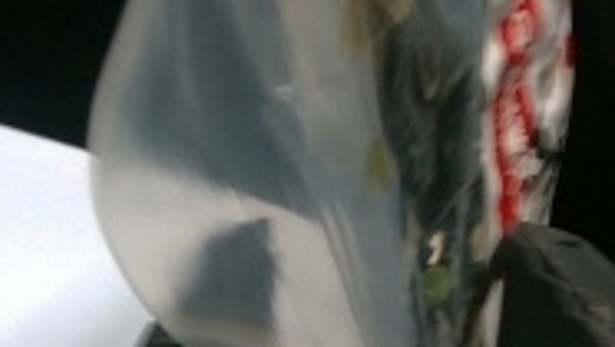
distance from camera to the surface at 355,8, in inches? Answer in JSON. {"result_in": 2.9}
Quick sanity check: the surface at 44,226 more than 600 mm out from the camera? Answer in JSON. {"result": false}
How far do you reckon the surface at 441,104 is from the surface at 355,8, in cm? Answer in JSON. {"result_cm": 1.8}
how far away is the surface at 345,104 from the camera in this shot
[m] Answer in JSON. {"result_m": 0.075}
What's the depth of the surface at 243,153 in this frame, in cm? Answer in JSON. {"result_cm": 7.6}
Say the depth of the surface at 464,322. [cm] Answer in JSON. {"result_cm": 9.5}
